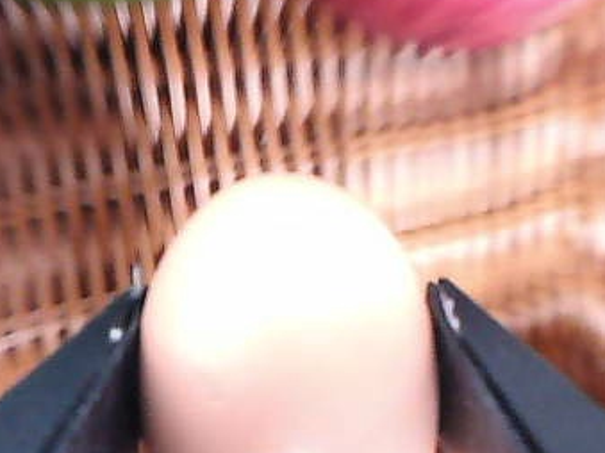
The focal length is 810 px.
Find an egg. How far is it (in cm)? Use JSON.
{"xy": [291, 405], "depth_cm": 9.3}
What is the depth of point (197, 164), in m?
0.17
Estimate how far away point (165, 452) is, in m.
0.10
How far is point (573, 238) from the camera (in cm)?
17.9
